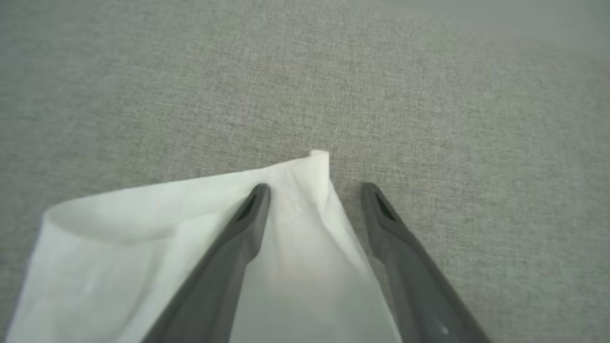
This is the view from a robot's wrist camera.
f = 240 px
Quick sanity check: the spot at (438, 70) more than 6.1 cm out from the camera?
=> yes
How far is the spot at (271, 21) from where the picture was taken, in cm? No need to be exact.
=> approximately 12 cm
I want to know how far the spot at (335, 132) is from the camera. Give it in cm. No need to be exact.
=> approximately 11 cm
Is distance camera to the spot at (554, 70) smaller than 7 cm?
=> no
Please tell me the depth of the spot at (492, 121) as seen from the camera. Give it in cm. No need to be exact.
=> approximately 12 cm
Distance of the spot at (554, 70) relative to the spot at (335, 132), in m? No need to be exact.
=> approximately 0.15 m
